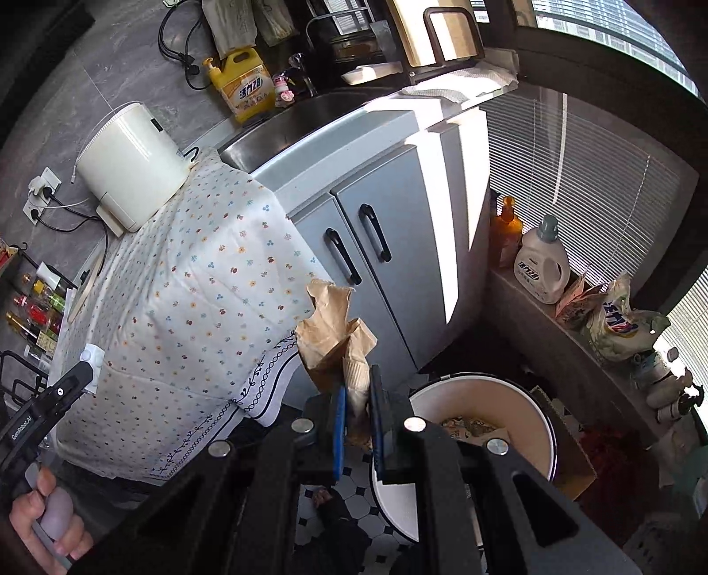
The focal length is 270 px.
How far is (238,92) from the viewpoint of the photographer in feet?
1.64

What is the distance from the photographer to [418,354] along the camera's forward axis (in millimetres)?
834

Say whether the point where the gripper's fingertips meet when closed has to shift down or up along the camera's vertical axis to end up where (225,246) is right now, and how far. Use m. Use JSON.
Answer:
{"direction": "up", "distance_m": 0.099}

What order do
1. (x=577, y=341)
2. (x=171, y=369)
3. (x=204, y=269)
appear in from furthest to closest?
(x=577, y=341)
(x=171, y=369)
(x=204, y=269)

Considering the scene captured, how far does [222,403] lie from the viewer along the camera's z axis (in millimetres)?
379

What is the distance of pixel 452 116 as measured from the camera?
32.2 centimetres

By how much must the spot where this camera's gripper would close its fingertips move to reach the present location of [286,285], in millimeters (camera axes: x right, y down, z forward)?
(-86, -60, 207)

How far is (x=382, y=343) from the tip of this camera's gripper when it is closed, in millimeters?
532

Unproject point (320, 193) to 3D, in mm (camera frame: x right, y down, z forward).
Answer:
(-43, -142, 328)

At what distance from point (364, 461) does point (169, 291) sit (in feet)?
3.07

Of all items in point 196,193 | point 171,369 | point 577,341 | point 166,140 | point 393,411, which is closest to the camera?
point 393,411

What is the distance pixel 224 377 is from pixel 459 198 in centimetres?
51.0

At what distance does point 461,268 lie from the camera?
0.64m

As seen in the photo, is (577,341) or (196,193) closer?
(196,193)

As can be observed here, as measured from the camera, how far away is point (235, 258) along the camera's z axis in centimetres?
28.4

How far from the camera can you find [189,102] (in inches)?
19.26

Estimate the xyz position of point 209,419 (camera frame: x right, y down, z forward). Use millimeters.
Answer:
(-272, 221, 429)

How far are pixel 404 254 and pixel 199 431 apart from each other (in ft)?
1.68

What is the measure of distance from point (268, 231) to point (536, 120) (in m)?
0.57

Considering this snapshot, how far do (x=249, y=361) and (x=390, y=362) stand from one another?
0.48m

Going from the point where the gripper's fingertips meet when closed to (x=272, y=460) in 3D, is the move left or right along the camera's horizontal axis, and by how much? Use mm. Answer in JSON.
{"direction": "left", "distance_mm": 22}

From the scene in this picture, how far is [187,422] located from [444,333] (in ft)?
2.46

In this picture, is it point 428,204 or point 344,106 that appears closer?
point 428,204

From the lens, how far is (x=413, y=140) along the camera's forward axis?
1.118 feet

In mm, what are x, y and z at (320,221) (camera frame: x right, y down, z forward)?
(-44, -108, 346)

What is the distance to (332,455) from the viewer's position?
67mm

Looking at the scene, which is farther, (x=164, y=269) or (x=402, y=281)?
(x=402, y=281)
